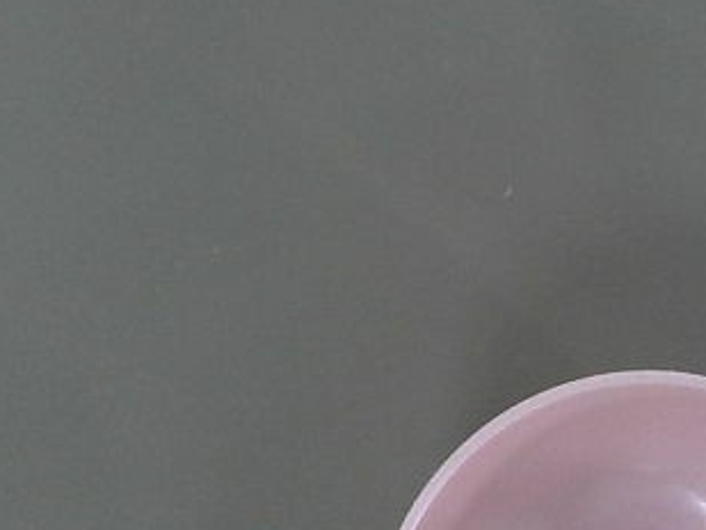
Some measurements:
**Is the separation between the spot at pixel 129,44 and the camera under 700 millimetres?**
yes

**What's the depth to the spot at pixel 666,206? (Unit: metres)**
0.307 metres

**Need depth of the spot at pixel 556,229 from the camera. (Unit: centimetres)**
30.9 centimetres

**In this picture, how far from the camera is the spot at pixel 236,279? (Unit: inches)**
12.4 inches

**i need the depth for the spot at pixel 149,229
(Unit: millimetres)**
317 millimetres

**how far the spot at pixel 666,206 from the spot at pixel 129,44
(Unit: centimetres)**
16.7 centimetres

